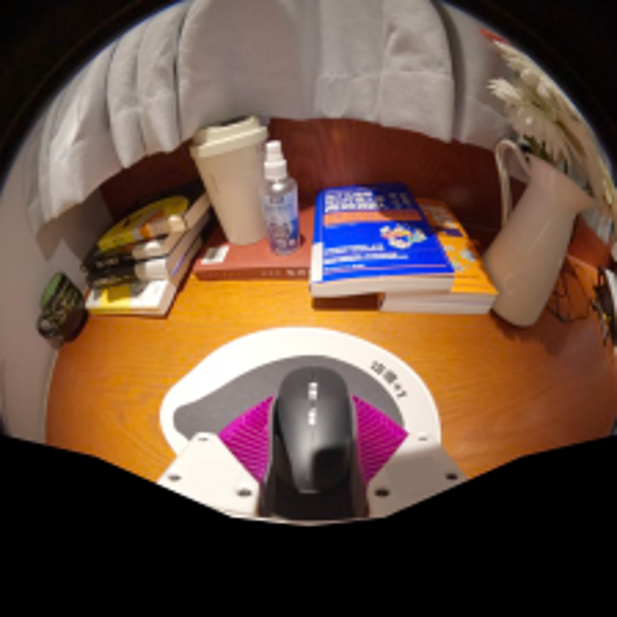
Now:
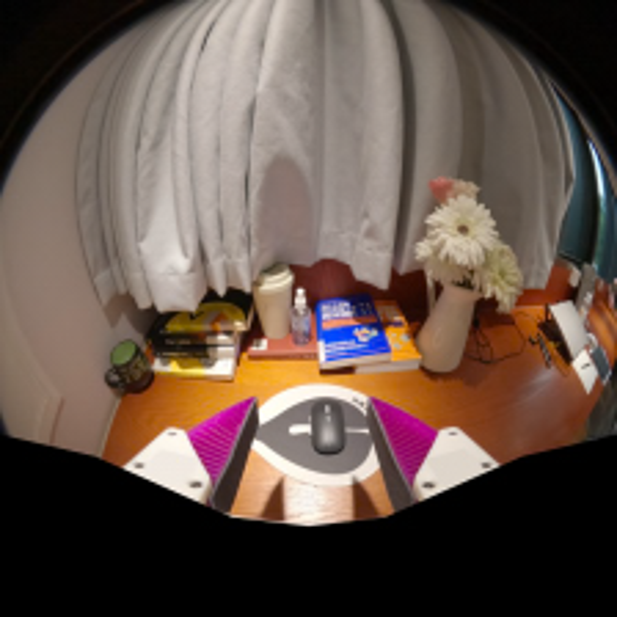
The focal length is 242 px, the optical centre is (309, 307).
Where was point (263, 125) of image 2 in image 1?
out of view
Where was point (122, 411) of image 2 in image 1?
[57, 367]
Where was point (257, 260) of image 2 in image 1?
[190, 100]
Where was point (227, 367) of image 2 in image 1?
[157, 294]
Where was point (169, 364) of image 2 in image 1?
[99, 297]
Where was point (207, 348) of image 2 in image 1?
[135, 265]
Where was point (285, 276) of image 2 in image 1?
[247, 126]
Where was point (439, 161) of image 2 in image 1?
out of view
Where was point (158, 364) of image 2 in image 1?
[91, 299]
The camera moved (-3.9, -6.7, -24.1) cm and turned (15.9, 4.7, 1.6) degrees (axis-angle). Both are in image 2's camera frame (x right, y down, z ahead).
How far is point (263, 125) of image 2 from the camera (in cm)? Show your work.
Same point in image 1: out of view, so can't triangulate
Depth ~ 26.7 cm
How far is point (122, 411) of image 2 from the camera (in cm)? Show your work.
Same point in image 1: (57, 367)
Lens distortion: too large to triangulate
Depth ~ 38.4 cm
